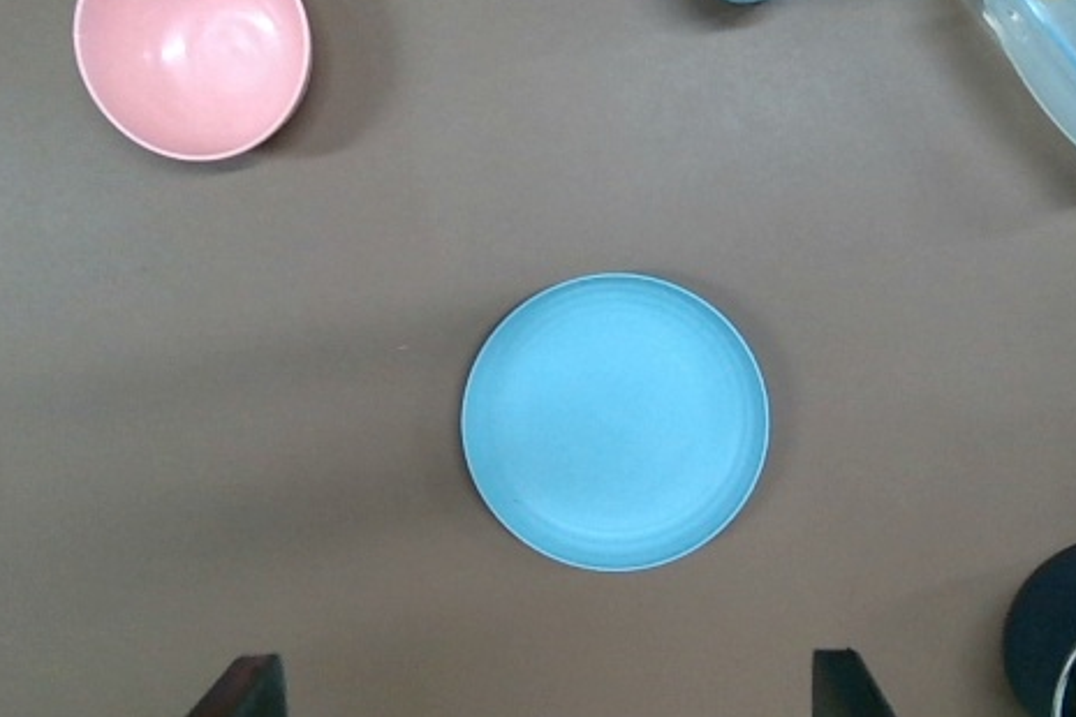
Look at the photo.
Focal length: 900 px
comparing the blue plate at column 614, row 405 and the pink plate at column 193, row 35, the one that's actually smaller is the pink plate.
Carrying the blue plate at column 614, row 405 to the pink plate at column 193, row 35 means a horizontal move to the left in the frame.
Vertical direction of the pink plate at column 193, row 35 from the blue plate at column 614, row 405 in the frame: up
